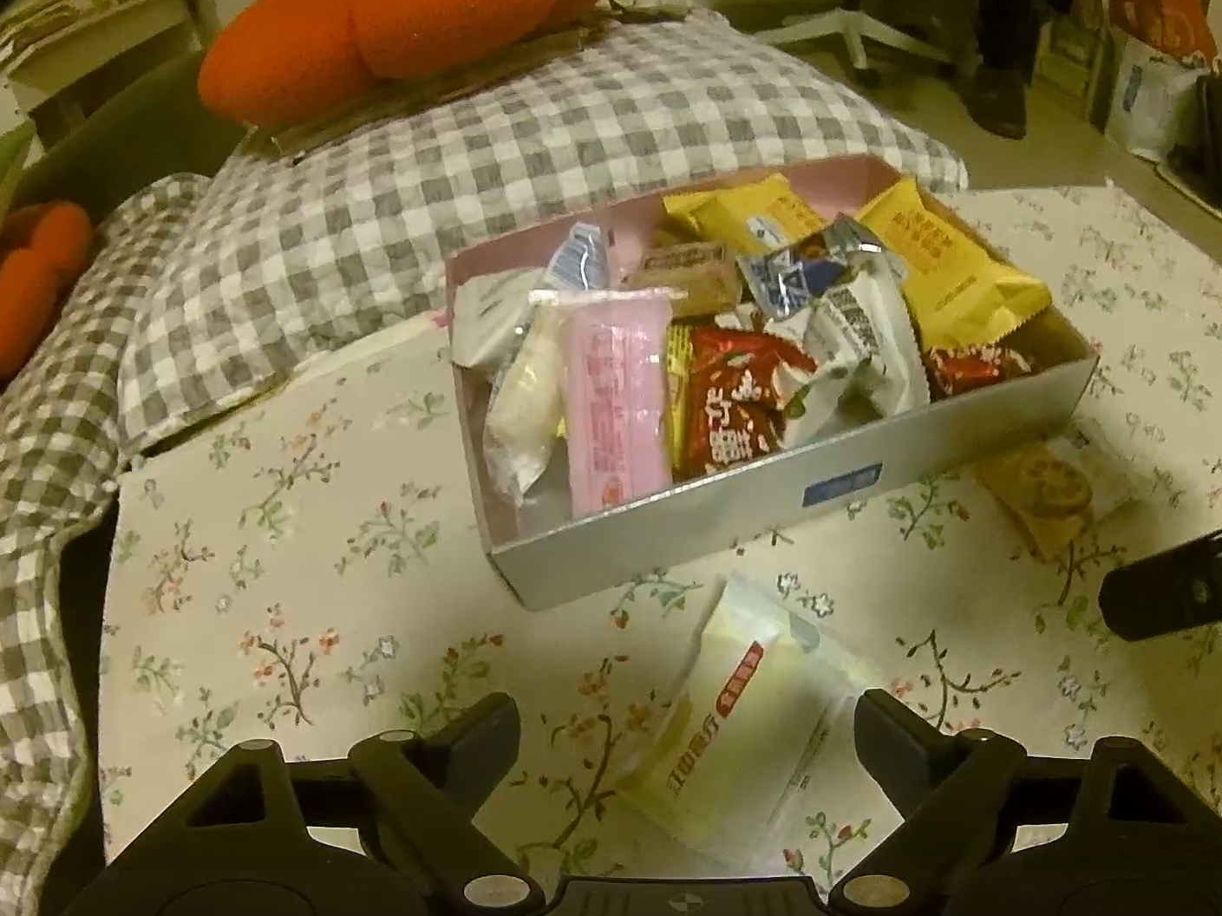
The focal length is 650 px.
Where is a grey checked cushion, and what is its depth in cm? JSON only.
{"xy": [294, 262], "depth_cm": 29.3}
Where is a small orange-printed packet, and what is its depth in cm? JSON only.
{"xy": [963, 297], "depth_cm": 25.0}
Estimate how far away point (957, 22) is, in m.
0.931
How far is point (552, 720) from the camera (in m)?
0.215
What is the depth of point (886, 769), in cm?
11.5
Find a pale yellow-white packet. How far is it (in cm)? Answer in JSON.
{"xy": [766, 689], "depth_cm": 20.4}
